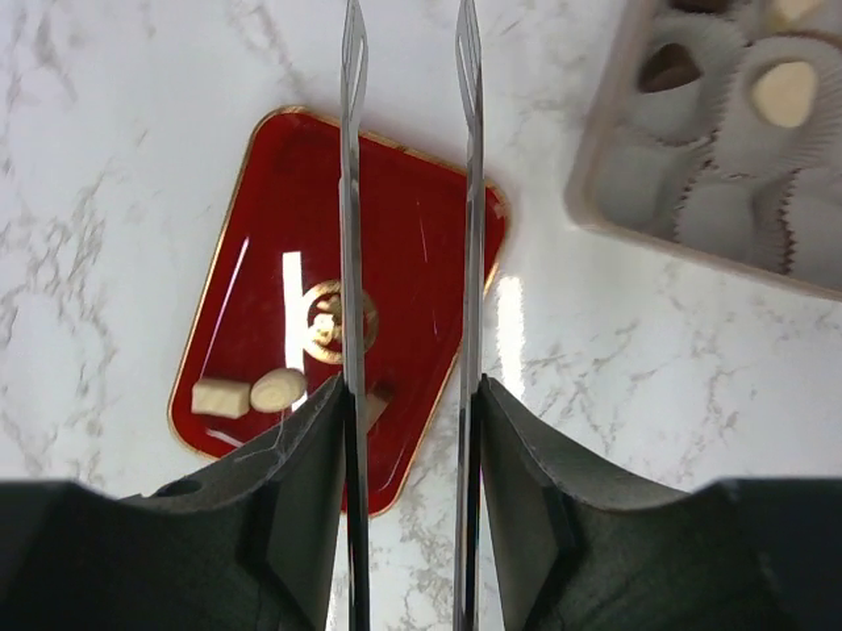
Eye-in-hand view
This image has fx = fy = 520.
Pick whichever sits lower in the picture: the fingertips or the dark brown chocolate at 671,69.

The fingertips.

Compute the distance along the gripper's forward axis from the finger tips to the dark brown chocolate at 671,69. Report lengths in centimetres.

20.4 cm.

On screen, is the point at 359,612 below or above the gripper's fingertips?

Below.

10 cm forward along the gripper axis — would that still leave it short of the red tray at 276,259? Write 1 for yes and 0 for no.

1

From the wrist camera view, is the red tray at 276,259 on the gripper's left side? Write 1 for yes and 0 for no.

1

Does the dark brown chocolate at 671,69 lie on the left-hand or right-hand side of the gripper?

Right.

